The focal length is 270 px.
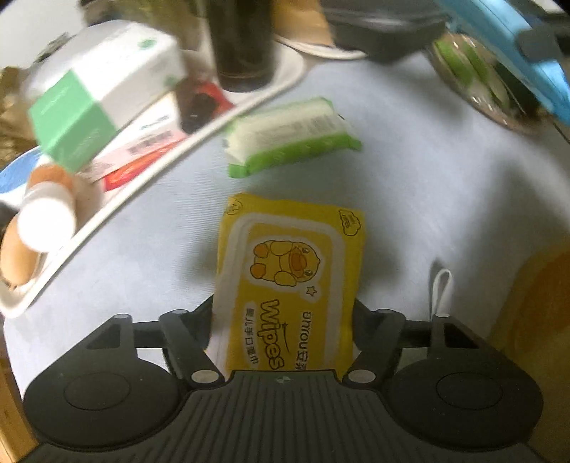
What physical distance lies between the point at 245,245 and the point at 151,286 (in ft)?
0.30

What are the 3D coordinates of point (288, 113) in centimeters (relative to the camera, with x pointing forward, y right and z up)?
(20.2, 0.4, 10.3)

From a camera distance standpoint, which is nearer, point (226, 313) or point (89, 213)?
point (226, 313)

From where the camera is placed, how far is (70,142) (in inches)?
5.57

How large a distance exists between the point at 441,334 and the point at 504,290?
0.16 metres

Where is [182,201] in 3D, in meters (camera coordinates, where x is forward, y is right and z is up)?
(0.194, -0.078, 0.028)

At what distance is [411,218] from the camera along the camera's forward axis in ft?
0.61

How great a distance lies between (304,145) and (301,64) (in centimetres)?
12.2

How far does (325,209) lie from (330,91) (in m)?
0.17

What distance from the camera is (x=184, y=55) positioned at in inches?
8.13

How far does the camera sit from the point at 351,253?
0.13 meters

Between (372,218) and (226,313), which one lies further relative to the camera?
(372,218)

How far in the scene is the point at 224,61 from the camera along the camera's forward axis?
0.685ft

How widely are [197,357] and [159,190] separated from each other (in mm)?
167

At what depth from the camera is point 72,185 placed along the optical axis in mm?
169

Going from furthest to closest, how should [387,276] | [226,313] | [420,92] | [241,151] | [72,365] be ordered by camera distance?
[420,92] > [241,151] > [387,276] > [226,313] > [72,365]

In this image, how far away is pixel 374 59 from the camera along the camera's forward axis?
0.851 feet

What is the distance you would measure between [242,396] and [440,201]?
0.21m

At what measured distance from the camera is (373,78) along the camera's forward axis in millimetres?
249

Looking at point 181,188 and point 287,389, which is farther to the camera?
point 181,188

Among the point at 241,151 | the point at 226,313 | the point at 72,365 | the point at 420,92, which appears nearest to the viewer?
the point at 72,365

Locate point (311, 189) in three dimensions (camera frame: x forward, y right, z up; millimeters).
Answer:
(196, 22, 36)

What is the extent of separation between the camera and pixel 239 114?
22.2 cm
